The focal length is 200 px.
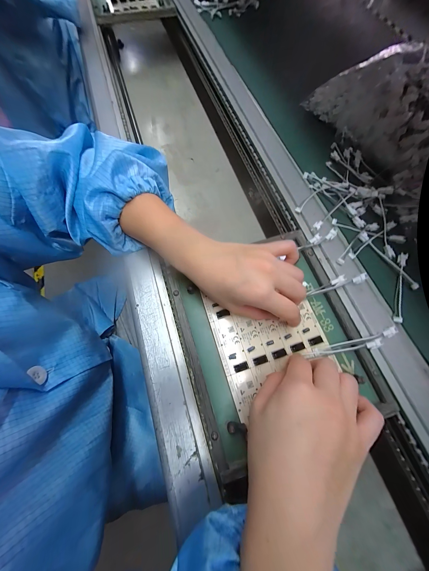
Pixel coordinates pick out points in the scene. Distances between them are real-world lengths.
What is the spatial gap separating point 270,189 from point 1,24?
762mm

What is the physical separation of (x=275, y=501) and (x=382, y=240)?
32.8 centimetres

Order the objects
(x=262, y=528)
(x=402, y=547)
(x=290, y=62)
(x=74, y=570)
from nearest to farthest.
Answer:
(x=262, y=528), (x=74, y=570), (x=402, y=547), (x=290, y=62)

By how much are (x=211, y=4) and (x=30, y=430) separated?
954mm

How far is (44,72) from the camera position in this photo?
0.56 metres

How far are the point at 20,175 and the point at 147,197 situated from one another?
0.12 m

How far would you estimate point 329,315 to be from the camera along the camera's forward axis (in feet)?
0.84

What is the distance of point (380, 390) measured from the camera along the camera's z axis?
0.22m

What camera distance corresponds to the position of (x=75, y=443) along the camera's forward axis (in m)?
0.21

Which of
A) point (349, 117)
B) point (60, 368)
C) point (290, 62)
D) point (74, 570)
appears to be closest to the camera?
point (74, 570)

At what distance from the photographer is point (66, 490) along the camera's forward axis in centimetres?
17.9

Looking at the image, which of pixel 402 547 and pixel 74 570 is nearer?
pixel 74 570

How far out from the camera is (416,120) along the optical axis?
29.1 cm

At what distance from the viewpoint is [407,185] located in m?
0.31

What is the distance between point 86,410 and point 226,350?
19.1 centimetres

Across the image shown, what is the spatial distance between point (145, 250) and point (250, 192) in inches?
11.61

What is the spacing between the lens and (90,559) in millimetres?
177

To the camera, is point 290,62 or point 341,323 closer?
point 341,323

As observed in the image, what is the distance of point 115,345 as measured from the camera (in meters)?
0.41

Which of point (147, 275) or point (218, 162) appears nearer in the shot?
point (147, 275)

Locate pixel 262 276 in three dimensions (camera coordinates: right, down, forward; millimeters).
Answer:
(46, -8, 189)

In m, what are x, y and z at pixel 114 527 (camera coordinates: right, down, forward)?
(-0.182, 0.440, 0.362)

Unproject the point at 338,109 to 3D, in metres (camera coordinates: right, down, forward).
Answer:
(0.213, -0.303, 0.344)
